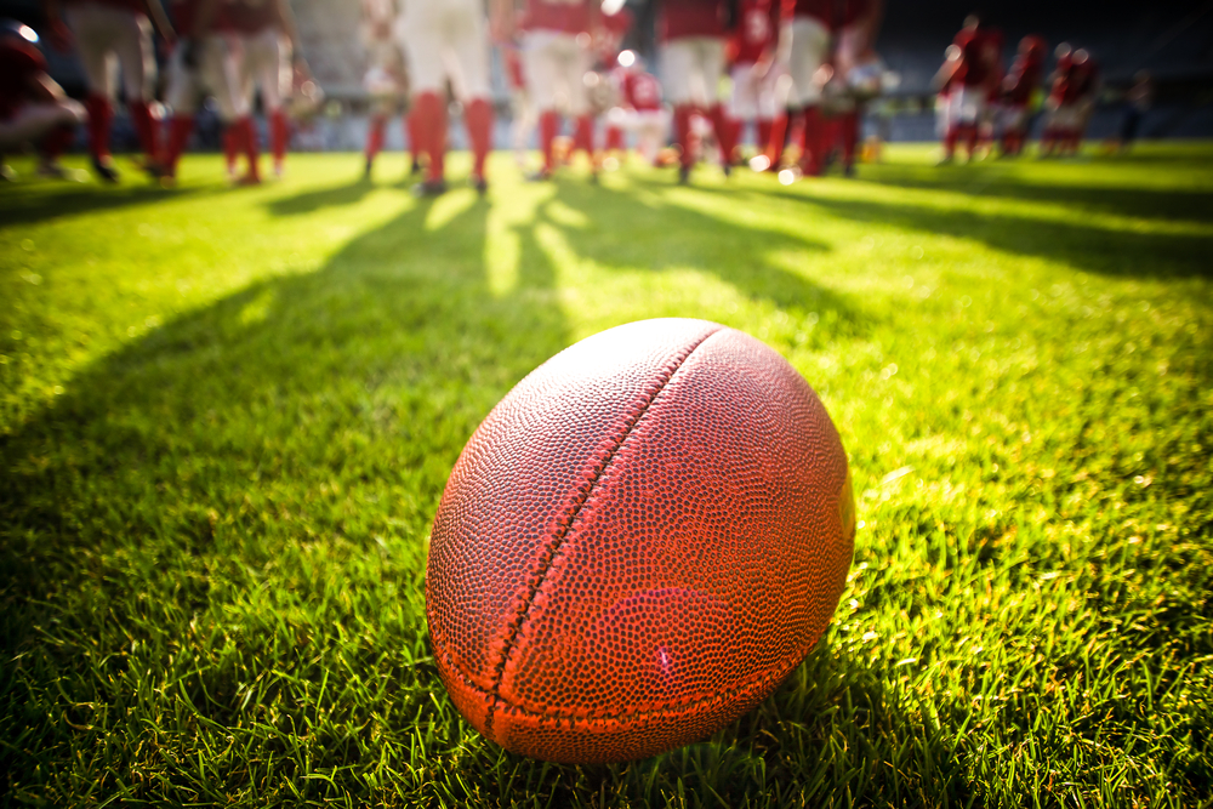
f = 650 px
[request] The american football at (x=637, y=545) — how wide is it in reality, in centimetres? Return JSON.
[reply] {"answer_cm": 17}
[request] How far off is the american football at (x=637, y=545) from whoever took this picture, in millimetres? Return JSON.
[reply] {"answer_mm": 278}
